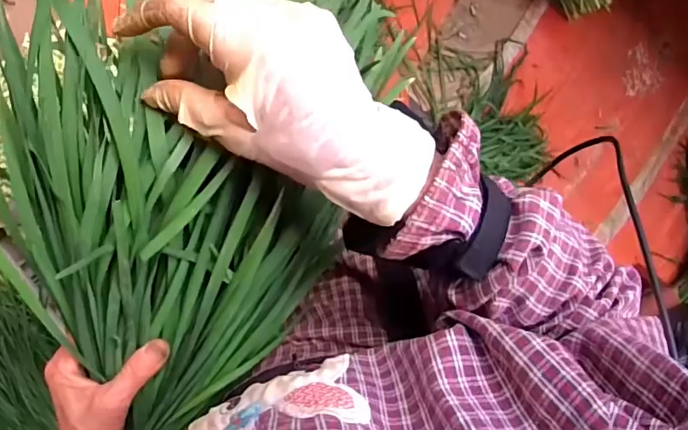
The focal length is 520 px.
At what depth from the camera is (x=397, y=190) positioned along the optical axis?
255 millimetres

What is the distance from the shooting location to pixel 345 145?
0.795 feet

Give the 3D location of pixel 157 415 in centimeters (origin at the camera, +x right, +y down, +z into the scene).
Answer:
(-13.1, 15.6, 36.1)

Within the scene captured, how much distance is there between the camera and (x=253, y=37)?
0.741 ft

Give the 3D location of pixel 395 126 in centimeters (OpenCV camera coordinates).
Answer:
(2.7, -4.3, 26.3)

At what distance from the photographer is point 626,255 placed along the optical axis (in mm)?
1456

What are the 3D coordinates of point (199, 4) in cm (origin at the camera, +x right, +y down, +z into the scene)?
(-6.4, -9.8, 22.2)

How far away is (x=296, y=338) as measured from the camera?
16.35 inches

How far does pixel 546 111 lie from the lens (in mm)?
1253

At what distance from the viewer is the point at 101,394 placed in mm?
316

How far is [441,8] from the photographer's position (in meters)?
1.17

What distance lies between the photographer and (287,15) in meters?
0.24
